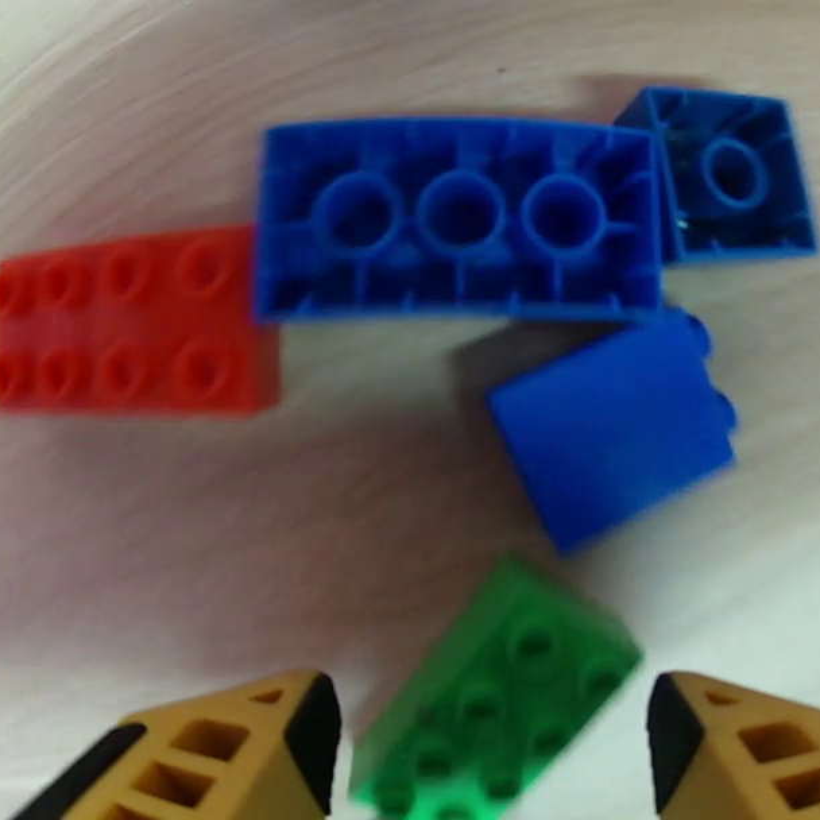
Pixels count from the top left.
Is the robot hand farther left than the small square blue brick at (x=734, y=176)? True or false?
=> True
Which is closer to the tips of the gripper's fingers, the small green studded brick at (x=498, y=695) or the red studded brick at (x=128, y=324)?
=> The small green studded brick
Image-space vertical direction needed to move the red studded brick at (x=128, y=324) onto the small square blue brick at (x=734, y=176): up or down?
=> Up
gripper goes 8 cm forward, fingertips past the small square blue brick at (x=734, y=176)? True or false?
=> True
